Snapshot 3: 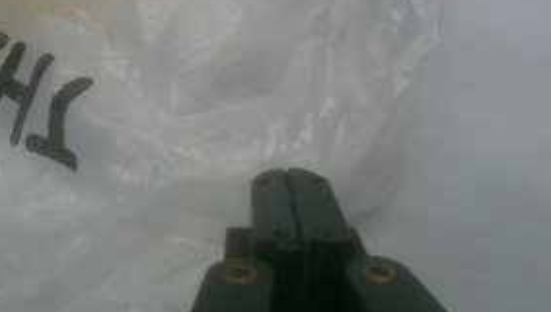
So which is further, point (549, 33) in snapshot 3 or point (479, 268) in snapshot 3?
point (549, 33) in snapshot 3

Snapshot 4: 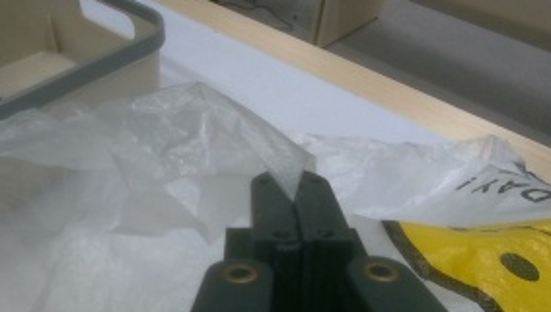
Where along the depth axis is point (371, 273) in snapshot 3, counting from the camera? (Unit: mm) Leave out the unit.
73

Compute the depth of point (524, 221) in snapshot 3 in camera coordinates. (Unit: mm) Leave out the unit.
153

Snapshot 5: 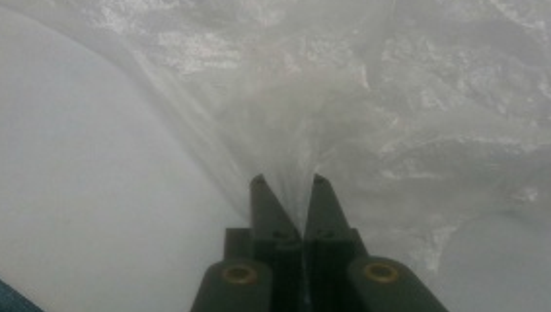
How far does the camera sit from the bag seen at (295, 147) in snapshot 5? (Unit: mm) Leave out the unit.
111

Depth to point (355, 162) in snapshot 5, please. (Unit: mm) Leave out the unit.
109

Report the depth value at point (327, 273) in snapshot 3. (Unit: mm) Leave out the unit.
80

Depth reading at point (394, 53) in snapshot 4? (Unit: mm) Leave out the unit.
2044

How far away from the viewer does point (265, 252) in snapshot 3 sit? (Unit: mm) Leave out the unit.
80

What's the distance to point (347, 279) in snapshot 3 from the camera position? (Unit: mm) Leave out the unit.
71

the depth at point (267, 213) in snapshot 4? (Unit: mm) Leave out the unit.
88

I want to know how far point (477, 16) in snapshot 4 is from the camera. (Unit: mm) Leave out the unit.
1495

